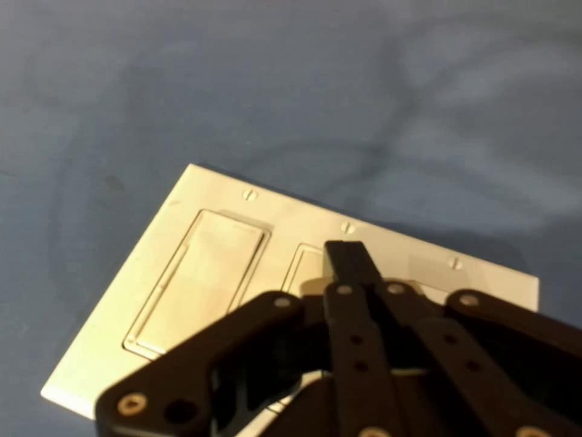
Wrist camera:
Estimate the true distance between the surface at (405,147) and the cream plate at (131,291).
My estimate is 6.1in.

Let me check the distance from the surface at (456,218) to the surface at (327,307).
About 4.7in, straight-line.

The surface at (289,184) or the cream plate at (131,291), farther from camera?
Looks like the surface at (289,184).

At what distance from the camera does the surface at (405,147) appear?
The surface at (405,147) sits about 9.4in away.

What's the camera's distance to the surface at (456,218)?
Approximately 8.5in.

